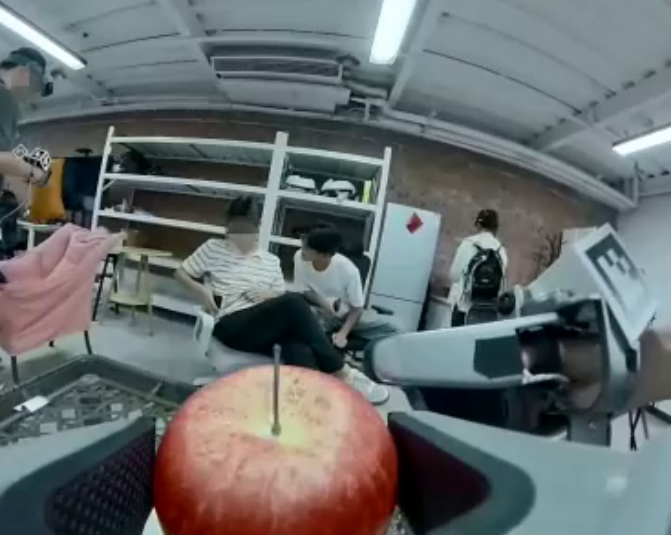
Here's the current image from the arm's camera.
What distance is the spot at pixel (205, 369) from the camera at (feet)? Approx. 6 ft
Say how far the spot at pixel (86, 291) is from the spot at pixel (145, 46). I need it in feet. Approx. 9 ft
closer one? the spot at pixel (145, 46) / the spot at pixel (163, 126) The spot at pixel (145, 46)
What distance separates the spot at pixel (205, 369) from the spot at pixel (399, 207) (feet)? Approx. 7 ft
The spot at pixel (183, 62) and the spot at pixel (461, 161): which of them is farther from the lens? The spot at pixel (461, 161)
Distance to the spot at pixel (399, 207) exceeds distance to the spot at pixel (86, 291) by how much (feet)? Approx. 5 ft
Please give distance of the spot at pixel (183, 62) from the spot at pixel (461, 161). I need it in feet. Approx. 12 ft
